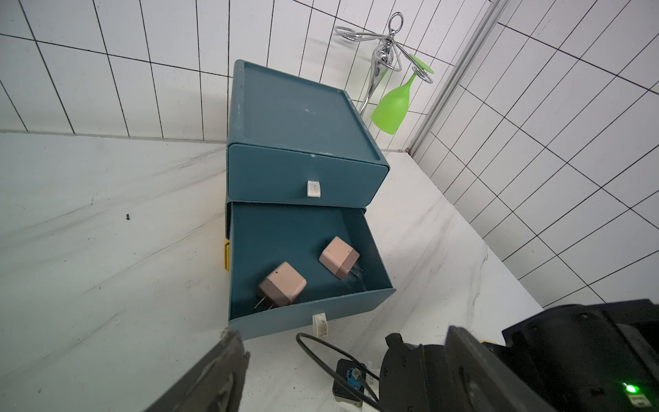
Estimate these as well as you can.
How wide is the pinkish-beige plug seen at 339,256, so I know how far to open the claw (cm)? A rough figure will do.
5 cm
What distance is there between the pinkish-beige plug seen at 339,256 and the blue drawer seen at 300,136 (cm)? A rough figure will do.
17 cm
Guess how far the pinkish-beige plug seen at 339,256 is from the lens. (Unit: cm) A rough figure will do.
34 cm
